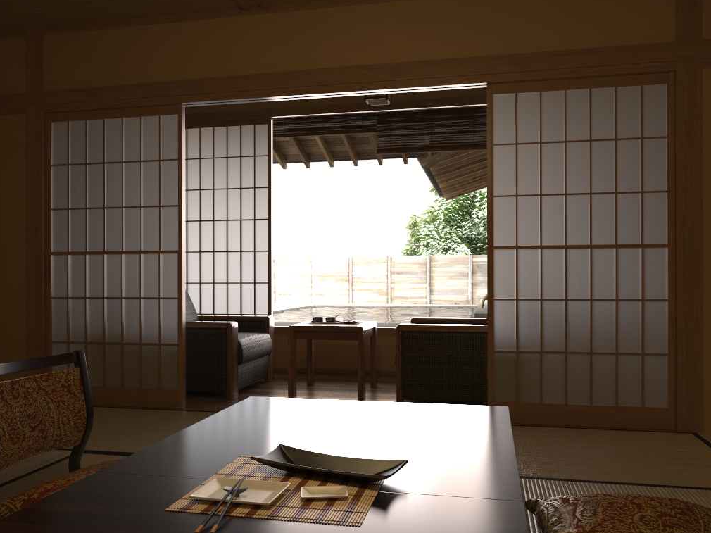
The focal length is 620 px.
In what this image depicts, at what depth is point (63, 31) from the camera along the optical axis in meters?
4.15

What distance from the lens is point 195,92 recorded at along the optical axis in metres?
3.93

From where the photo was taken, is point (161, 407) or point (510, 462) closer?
point (510, 462)

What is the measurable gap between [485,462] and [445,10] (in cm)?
287

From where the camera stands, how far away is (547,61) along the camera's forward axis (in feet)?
11.5

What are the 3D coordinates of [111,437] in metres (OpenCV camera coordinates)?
(-1.27, 0.89, 3.23)

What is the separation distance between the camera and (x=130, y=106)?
4045 mm

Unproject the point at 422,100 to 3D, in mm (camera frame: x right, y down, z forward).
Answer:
(565, -1409, 5327)

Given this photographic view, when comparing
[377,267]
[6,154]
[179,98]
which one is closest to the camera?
[179,98]

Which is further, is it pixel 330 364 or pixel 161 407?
pixel 330 364

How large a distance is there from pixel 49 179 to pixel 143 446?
6.91ft

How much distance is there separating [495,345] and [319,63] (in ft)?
11.6

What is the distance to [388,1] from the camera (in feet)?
12.1

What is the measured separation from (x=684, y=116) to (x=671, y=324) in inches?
44.0

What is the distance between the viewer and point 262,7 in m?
3.83

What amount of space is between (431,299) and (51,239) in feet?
26.2

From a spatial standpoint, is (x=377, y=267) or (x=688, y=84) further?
(x=377, y=267)

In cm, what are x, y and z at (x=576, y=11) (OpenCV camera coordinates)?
(123, -141, 348)

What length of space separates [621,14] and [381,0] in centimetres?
134

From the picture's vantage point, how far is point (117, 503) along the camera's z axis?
1.28 metres

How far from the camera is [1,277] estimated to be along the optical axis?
4.22 meters

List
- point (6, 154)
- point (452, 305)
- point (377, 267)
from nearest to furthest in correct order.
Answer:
point (6, 154) → point (452, 305) → point (377, 267)

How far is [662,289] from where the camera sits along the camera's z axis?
660 centimetres
